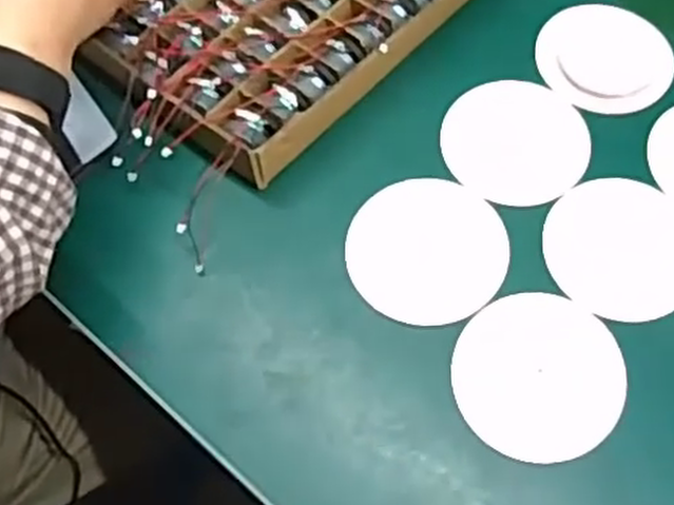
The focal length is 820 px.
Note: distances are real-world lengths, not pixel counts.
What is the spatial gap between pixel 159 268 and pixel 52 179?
113mm

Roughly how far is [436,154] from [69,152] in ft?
0.78

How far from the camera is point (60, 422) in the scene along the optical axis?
0.68 metres

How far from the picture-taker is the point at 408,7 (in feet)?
1.86

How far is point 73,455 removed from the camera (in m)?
0.70

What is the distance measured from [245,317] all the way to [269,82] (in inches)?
6.04

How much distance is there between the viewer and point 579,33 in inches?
22.89

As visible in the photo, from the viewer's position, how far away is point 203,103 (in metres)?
0.54

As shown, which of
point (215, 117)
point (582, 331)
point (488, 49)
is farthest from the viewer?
point (488, 49)

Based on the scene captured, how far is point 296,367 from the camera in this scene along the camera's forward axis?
19.94 inches

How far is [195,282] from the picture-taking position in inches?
20.77

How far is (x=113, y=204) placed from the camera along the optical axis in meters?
0.54

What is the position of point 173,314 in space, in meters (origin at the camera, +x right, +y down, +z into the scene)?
(-0.096, 0.037, 0.524)

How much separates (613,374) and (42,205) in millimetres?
322

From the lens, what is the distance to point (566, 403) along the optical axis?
0.46m

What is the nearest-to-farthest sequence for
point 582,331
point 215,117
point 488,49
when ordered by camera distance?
point 582,331 → point 215,117 → point 488,49

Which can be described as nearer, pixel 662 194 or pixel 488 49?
pixel 662 194

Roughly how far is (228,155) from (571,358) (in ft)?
0.80

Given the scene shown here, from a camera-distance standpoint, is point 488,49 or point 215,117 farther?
point 488,49

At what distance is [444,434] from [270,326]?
0.13 metres

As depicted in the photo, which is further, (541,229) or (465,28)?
(465,28)

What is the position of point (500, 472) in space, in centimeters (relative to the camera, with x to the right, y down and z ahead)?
(9.3, 12.3, 45.6)

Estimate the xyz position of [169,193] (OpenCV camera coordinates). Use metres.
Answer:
(-0.104, -0.039, 0.546)
